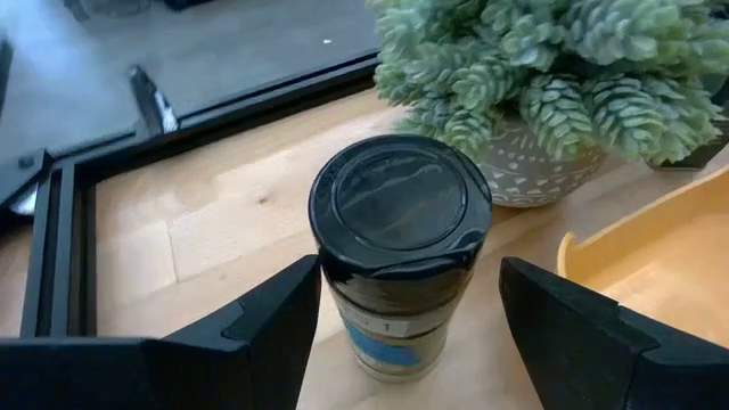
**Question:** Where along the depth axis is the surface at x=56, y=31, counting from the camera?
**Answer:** 2.108 metres

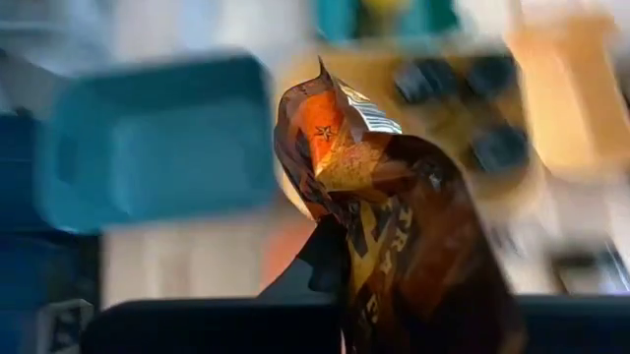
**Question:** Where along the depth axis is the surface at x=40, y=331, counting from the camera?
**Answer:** 0.285 metres

